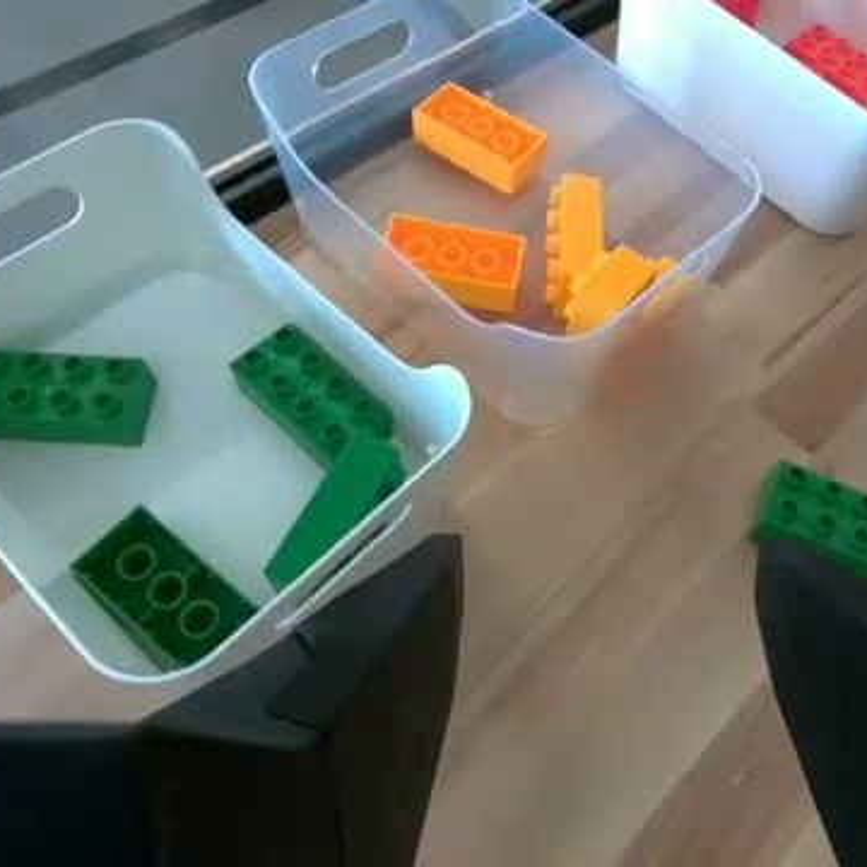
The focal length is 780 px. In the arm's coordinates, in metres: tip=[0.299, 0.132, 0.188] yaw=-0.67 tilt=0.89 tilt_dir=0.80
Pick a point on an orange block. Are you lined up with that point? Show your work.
Orange block: pixel (468, 131)
Spot straight below the gripper: (517, 775)
Error right in the picture: about -0.034 m
Error up in the picture: about 0.304 m
Picture right, in the arm's axes = (cos(yaw), sin(yaw)) = (cos(-0.67), sin(-0.67)) = (0.784, -0.621)
Picture up, in the arm's axes = (-sin(yaw), cos(yaw)) = (0.621, 0.784)
Move = error right * picture right + error up * picture up = -0.034 * (0.784, -0.621) + 0.304 * (0.621, 0.784) = (0.162, 0.259) m
Target = tip + move = (0.299, 0.132) + (0.162, 0.259) = (0.461, 0.391) m
Length of the move = sqrt(0.162^2 + 0.259^2) = 0.305 m
Lined up (within 0.02 m)? 0.305 >= 0.02, so no
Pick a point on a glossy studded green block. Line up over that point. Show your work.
Glossy studded green block: pixel (817, 514)
Spot straight below the gripper: (517, 775)
Error right in the picture: about 0.122 m
Error up in the picture: about 0.099 m
Picture right, in the arm's axes = (cos(yaw), sin(yaw)) = (cos(-0.67), sin(-0.67)) = (0.784, -0.621)
Picture up, in the arm's axes = (-sin(yaw), cos(yaw)) = (0.621, 0.784)
Move = error right * picture right + error up * picture up = 0.122 * (0.784, -0.621) + 0.099 * (0.621, 0.784) = (0.157, 0.002) m
Target = tip + move = (0.299, 0.132) + (0.157, 0.002) = (0.456, 0.134) m
Length of the move = sqrt(0.157^2 + 0.002^2) = 0.157 m
Lined up to begin with (within 0.02 m)? 0.157 >= 0.02, so no
